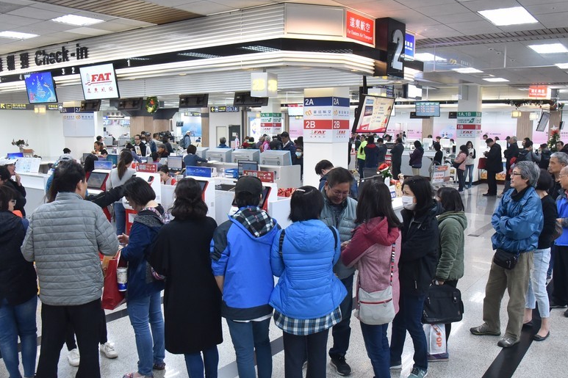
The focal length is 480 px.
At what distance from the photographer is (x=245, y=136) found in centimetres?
2040

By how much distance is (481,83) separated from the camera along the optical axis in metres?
17.1

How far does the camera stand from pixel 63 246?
2.77 m

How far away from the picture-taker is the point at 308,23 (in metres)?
7.24

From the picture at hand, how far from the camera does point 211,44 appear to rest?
26.3ft

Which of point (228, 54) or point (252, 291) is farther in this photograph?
point (228, 54)

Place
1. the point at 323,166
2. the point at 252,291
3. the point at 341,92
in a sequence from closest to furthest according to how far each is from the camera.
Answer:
the point at 252,291, the point at 323,166, the point at 341,92

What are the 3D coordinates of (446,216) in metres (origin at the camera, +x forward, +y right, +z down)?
(3.53, 1.18, 0.21)

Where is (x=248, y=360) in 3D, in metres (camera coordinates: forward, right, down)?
(2.91, -0.22, 1.05)

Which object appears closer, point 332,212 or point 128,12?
point 332,212

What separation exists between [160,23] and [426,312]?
24.1ft

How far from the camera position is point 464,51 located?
35.7 ft

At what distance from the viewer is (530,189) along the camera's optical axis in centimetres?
372

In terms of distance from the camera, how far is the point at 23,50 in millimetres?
11473

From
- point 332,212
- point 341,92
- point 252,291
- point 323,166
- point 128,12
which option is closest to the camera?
point 252,291

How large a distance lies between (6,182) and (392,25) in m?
6.38

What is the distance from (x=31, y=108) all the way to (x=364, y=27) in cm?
2114

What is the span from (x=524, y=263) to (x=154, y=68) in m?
7.32

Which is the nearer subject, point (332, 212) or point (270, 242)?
point (270, 242)

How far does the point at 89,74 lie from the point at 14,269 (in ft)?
24.6

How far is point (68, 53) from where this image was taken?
10.5 meters

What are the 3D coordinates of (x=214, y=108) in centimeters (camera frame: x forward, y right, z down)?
(2472, -362, -413)

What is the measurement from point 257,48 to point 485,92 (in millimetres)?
15985
